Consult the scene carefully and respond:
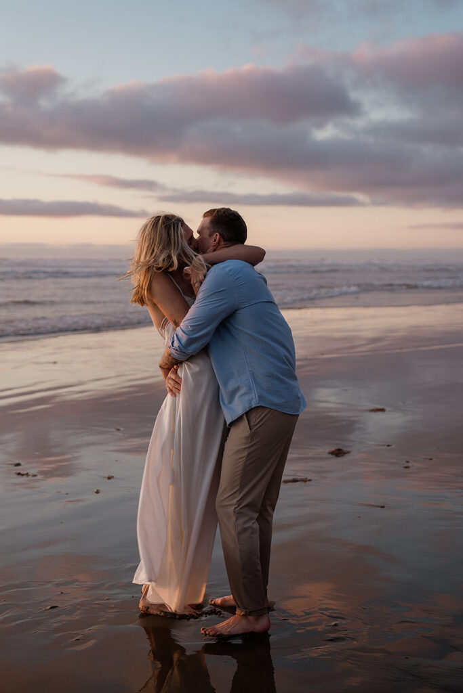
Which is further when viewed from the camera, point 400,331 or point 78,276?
point 78,276

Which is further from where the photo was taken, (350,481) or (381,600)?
(350,481)

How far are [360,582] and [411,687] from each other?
0.90m

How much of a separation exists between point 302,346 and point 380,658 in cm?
931

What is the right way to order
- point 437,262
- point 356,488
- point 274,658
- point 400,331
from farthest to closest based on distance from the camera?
point 437,262 > point 400,331 > point 356,488 > point 274,658

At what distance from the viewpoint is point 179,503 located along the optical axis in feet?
10.5

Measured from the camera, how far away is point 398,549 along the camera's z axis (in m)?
3.83

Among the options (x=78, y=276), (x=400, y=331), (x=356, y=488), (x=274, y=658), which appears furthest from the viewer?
(x=78, y=276)

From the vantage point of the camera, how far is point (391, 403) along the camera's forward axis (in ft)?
24.5

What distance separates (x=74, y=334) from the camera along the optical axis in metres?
14.4

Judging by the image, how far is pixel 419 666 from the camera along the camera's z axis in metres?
2.73

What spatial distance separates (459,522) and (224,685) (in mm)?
2057

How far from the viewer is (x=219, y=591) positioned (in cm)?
354

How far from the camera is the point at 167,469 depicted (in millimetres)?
3229

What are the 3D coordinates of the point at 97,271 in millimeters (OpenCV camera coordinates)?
(-7992, -4460, 40938)

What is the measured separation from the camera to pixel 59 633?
3.04 meters

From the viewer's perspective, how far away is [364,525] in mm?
4168

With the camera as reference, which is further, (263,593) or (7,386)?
(7,386)

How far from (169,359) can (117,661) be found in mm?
1291

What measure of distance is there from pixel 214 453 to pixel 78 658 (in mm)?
1034

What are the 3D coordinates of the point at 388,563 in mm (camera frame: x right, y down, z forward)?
(839, 1159, 3668)

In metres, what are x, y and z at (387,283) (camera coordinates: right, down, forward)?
(7.22, -2.90, 31.84)

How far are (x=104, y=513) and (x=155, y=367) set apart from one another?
571cm
